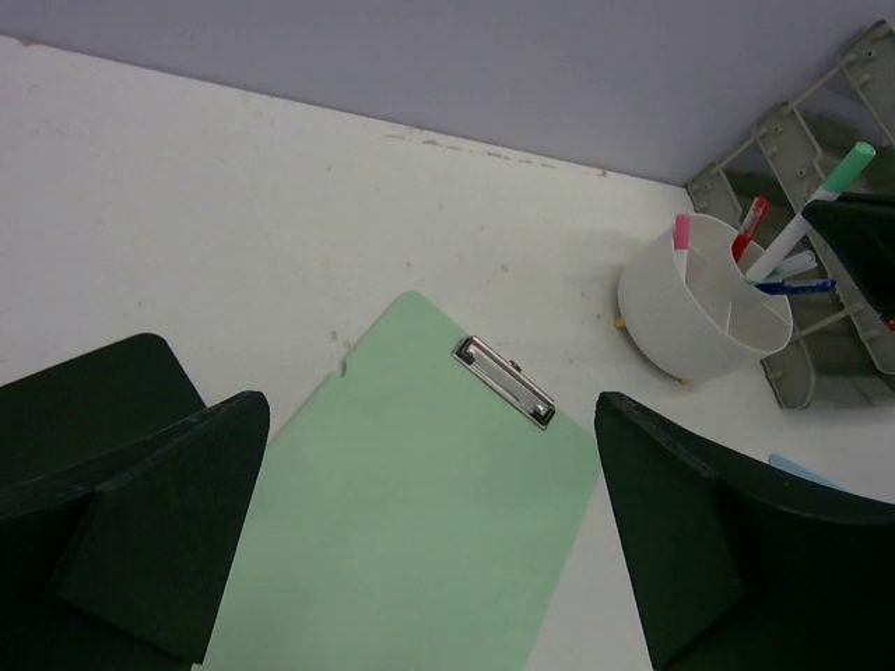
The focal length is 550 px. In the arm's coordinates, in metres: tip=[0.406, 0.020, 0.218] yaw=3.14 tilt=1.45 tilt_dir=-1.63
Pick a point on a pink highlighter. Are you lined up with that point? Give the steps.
Pink highlighter: at (681, 222)
Going straight down, the gripper lands at: (283, 549)
Error right in the picture ≈ 0.280 m
Error up in the picture ≈ 0.272 m
Picture right, in the arm's axes = (cos(yaw), sin(yaw)) = (cos(3.14), sin(3.14)) = (-1.000, 0.002)
Picture up, in the arm's axes = (-sin(yaw), cos(yaw)) = (-0.002, -1.000)
Move = error right × picture right + error up × picture up = 0.280 × (-1.000, 0.002) + 0.272 × (-0.002, -1.000) = (-0.281, -0.271) m
Target = tip + move = (0.406, 0.020) + (-0.281, -0.271) = (0.125, -0.251) m
Distance to move = √((-0.281)² + (-0.271)²) = 0.390 m
Lined up (within 0.02 m)? 0.390 ≥ 0.02, so no
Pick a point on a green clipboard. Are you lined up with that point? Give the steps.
Green clipboard: at (417, 509)
Going straight down, the gripper lands at: (283, 549)
Error right in the picture ≈ 0.084 m
Error up in the picture ≈ 0.033 m
Picture right, in the arm's axes = (cos(yaw), sin(yaw)) = (cos(3.14), sin(3.14)) = (-1.000, 0.002)
Picture up, in the arm's axes = (-sin(yaw), cos(yaw)) = (-0.002, -1.000)
Move = error right × picture right + error up × picture up = 0.084 × (-1.000, 0.002) + 0.033 × (-0.002, -1.000) = (-0.084, -0.033) m
Target = tip + move = (0.406, 0.020) + (-0.084, -0.033) = (0.322, -0.013) m
Distance to move = √((-0.084)² + (-0.033)²) = 0.090 m
Lined up (within 0.02 m)? 0.090 ≥ 0.02, so no
